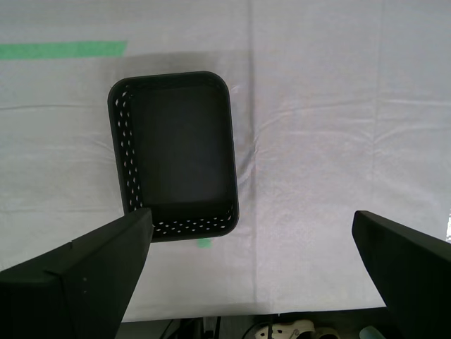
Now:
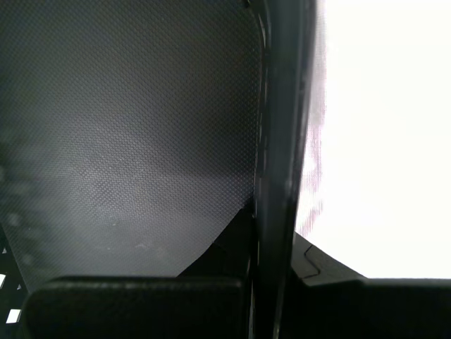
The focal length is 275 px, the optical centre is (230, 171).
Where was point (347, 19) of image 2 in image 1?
[263, 72]
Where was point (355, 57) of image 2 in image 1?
[267, 87]
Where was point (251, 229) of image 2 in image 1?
on the gripper
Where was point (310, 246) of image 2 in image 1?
on the gripper
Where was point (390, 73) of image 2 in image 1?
[281, 94]
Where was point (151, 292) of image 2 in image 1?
on the gripper
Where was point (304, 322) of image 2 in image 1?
on the gripper
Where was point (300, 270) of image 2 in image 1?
on the gripper
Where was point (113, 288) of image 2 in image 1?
on the gripper
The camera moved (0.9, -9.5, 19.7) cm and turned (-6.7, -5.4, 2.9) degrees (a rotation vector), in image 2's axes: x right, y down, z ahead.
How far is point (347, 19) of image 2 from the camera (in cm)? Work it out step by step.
In image 1: (263, 72)
Lens distortion: small
Corrected for the turn = (263, 72) rotated by (6.7, 5.4, -2.9) degrees = (286, 30)
Shift in x = 286 − 347 = -61 px
Pixels from centre = 286 − 230 = 56 px
Depth = (focal length × move right − pixels from centre × move ahead) ÷ shift = (275 × 0.9 − 56 × 19.7) ÷ (-61) = (247.5 − 1103.2) ÷ (-61) = -855.7 ÷ (-61) = 14.0 cm
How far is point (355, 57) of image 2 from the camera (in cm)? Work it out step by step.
In image 1: (267, 87)
Lens distortion: small
Corrected for the turn = (267, 87) rotated by (6.7, 5.4, -2.9) degrees = (291, 46)
Shift in x = 291 − 355 = -64 px
Pixels from centre = 291 − 230 = 61 px
Depth = (focal length × move right − pixels from centre × move ahead) ÷ shift = (275 × 0.9 − 61 × 19.7) ÷ (-64) = (247.5 − 1201.7) ÷ (-64) = -954.2 ÷ (-64) = 14.9 cm
